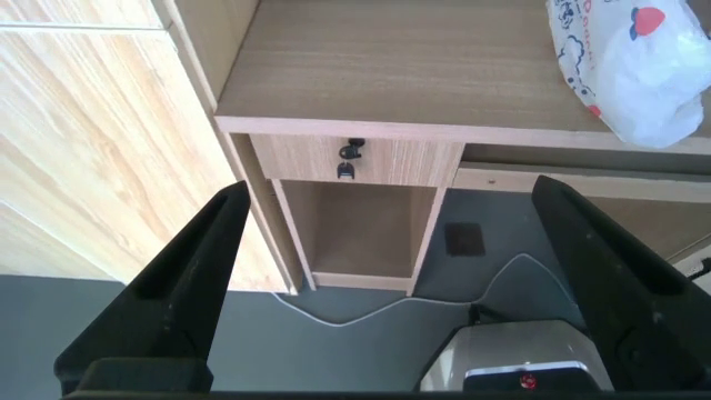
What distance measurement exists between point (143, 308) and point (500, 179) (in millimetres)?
548

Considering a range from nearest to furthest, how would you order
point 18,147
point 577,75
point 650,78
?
point 650,78
point 577,75
point 18,147

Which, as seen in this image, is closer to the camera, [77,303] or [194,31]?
[194,31]

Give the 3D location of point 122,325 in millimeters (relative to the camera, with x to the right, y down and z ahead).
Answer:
(-48, 24, 76)

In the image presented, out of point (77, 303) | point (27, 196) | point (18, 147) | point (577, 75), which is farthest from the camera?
point (77, 303)

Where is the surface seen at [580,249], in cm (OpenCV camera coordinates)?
(6.4, 1.2, 10.4)

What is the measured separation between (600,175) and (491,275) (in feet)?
2.019

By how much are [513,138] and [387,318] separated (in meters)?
0.708

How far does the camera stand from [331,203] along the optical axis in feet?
3.589

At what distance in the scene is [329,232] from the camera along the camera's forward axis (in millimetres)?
1040

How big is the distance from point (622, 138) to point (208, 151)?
1.721 feet

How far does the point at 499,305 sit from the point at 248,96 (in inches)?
35.41

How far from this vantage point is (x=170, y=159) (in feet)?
1.775

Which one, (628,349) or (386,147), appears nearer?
(628,349)

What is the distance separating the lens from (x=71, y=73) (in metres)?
0.424

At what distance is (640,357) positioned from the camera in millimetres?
81

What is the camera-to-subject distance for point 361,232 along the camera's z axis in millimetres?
1039

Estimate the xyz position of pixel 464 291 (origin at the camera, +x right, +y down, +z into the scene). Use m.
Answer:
(0.325, 0.247, 1.069)

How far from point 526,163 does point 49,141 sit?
69.9 centimetres

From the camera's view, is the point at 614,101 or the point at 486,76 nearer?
the point at 614,101

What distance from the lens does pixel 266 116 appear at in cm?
45.9

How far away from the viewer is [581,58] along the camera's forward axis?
1.451 ft

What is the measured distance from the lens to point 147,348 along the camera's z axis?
0.072 m
